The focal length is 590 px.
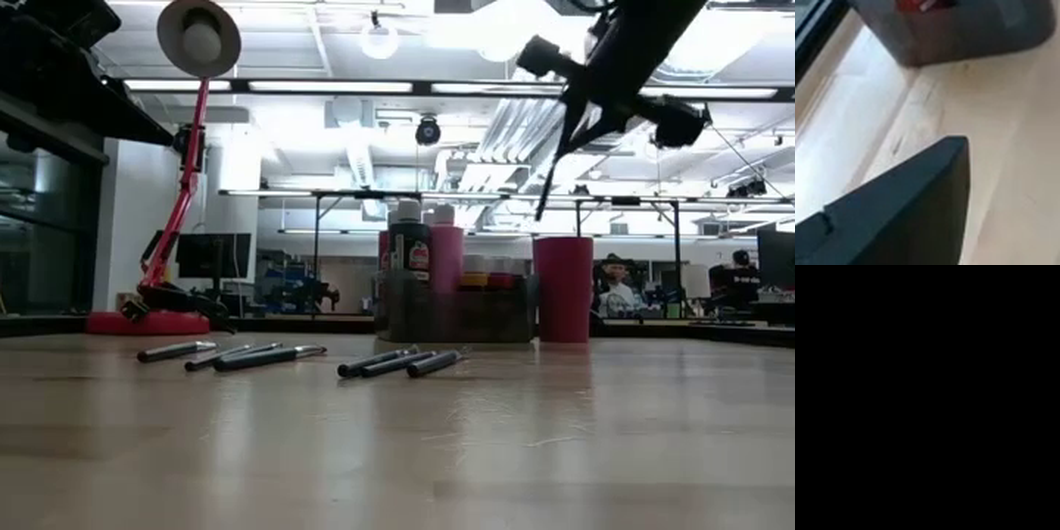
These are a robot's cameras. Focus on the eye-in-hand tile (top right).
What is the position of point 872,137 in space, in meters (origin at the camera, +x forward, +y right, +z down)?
(0.409, -0.033, 0.003)

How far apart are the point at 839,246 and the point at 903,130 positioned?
0.33 meters

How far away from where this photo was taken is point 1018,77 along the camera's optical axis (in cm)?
39.2

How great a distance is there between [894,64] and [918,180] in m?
0.36

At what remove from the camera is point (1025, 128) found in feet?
1.19

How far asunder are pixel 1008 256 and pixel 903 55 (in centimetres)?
17.4

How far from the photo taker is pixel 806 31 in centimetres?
48.5

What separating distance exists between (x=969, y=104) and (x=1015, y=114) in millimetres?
34

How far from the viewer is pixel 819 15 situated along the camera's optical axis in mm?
495

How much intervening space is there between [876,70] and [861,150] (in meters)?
0.07

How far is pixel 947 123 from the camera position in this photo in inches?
15.43

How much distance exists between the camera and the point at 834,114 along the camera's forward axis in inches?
17.22

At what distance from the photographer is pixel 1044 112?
14.40 inches

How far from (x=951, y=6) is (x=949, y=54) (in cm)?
4.5

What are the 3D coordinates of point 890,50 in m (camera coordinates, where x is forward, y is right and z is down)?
(0.430, -0.024, -0.058)

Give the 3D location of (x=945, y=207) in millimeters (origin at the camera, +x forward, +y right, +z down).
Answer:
(94, 3, 11)

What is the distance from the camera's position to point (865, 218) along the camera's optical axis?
78mm

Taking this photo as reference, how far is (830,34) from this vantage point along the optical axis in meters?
0.50
